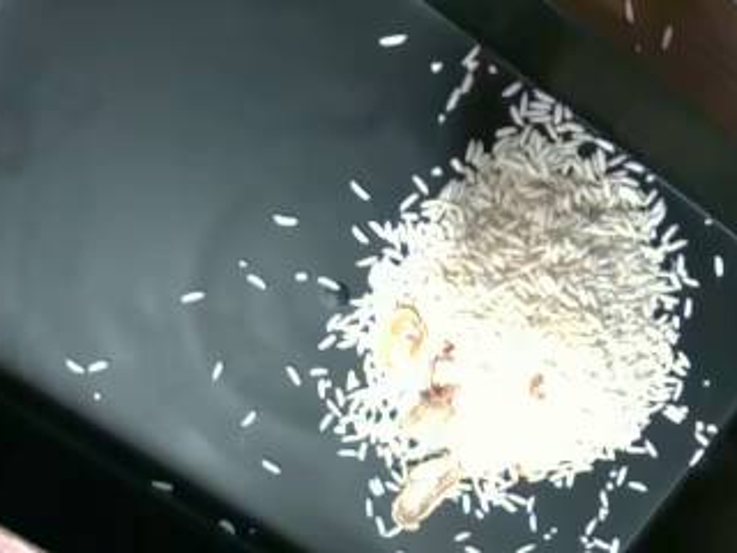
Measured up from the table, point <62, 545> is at 34 millimeters.
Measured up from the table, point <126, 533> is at 18 millimeters.
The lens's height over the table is 223 millimeters.
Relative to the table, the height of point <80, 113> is 0 millimeters.
